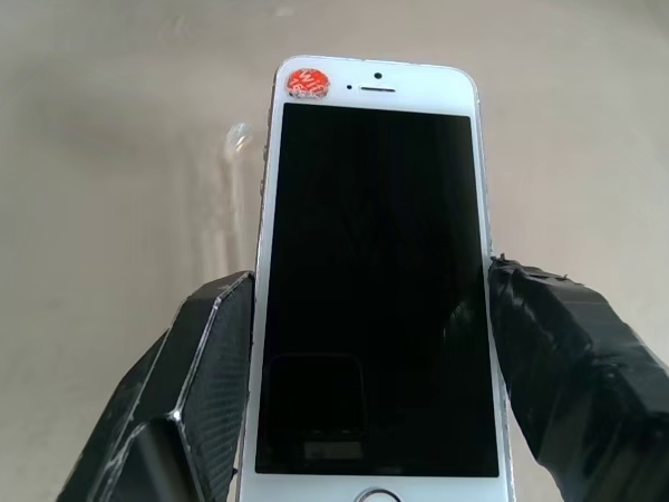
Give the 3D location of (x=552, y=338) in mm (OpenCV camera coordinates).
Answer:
(35, 14, 71)

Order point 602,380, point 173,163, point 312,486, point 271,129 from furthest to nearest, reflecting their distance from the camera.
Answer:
point 173,163
point 271,129
point 312,486
point 602,380

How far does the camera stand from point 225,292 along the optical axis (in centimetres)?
8.1

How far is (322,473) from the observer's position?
8.6 centimetres

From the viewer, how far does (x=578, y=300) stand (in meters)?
0.071

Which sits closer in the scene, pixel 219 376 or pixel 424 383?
pixel 219 376

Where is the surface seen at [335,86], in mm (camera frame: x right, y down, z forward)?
(0, -45, 119)

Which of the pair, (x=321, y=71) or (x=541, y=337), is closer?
(x=541, y=337)

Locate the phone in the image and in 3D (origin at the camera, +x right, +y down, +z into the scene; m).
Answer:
[372,282], at (0.009, 0.007, 0.100)

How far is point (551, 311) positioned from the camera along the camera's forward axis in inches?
2.88

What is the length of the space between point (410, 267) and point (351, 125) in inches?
1.66

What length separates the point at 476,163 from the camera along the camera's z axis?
0.115 metres

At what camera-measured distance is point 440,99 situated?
0.120 meters

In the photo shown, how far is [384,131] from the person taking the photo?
0.117 meters

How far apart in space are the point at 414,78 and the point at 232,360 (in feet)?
0.294

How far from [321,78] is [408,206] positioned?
44mm

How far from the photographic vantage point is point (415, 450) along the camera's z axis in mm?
88
